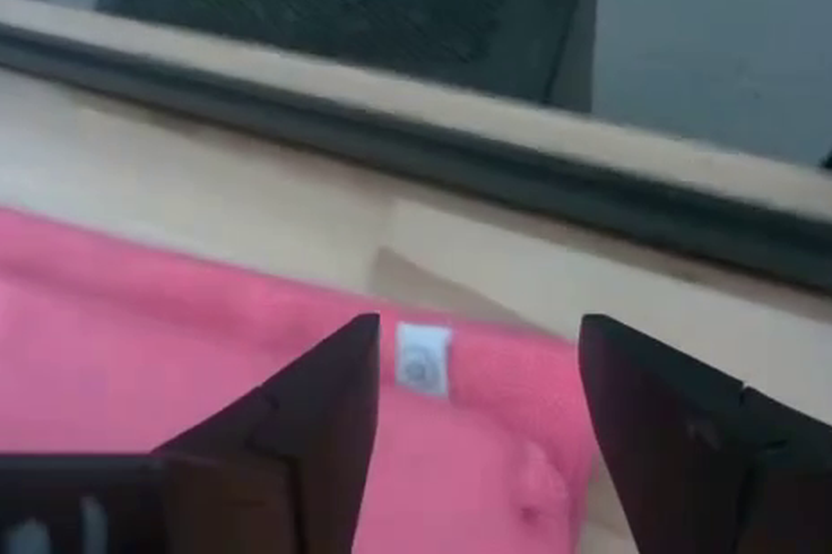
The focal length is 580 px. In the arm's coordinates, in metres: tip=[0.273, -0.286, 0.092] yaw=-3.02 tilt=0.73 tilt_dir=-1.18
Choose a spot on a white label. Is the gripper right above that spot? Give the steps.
White label: at (422, 359)
Where the gripper would land: (524, 385)
Offset right in the image: about -0.037 m
Offset up in the image: about 0.011 m
Image right, in the arm's axes = (cos(yaw), sin(yaw)) = (cos(-3.02), sin(-3.02)) = (-0.993, -0.121)
Image up, in the arm's axes = (-sin(yaw), cos(yaw)) = (0.121, -0.993)
Move = offset right * image right + offset up * image up = -0.037 * (-0.993, -0.121) + 0.011 * (0.121, -0.993) = (0.038, -0.006) m
New position = tip + move = (0.273, -0.286) + (0.038, -0.006) = (0.311, -0.292) m
Length of the move = sqrt(0.038^2 + (-0.006)^2) = 0.038 m
Lined up (within 0.02 m)? 0.038 >= 0.02, so no
